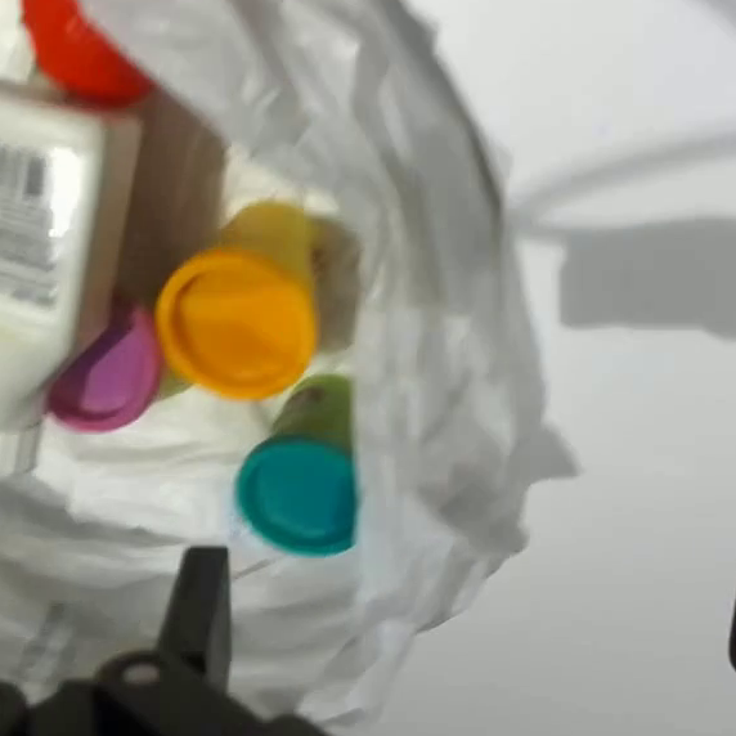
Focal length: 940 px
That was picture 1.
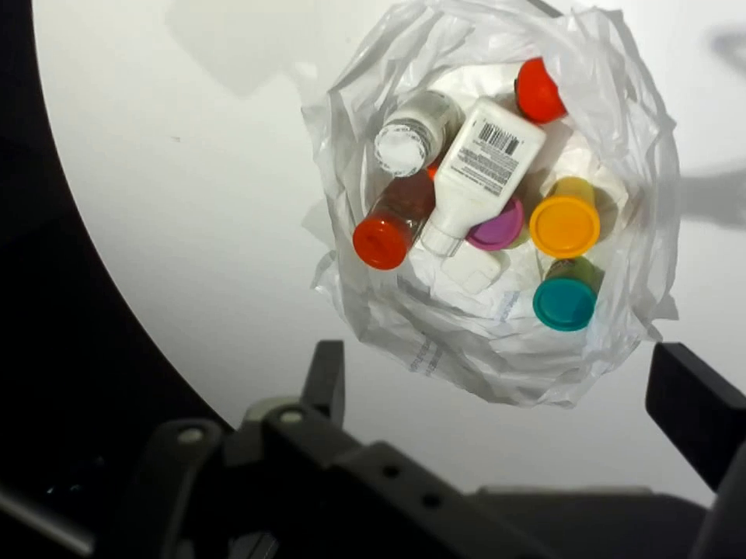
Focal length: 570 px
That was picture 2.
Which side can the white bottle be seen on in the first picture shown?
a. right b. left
b
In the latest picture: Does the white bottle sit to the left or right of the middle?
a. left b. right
b
